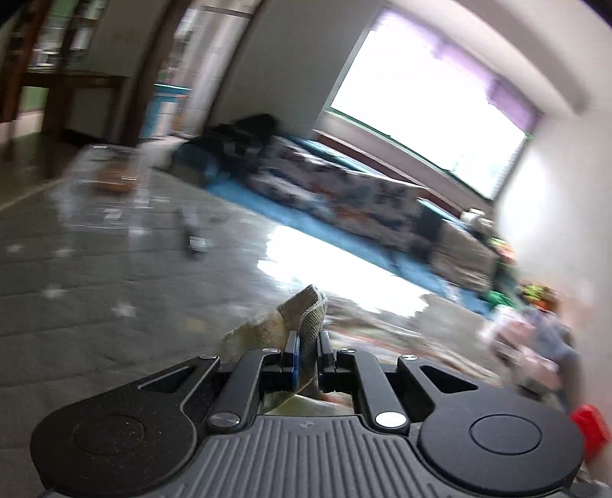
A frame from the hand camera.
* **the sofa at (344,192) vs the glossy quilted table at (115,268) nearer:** The glossy quilted table.
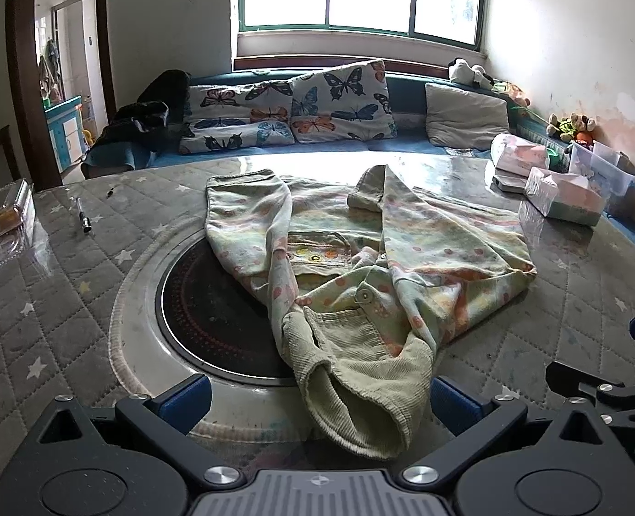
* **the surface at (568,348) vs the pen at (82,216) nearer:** The surface at (568,348).
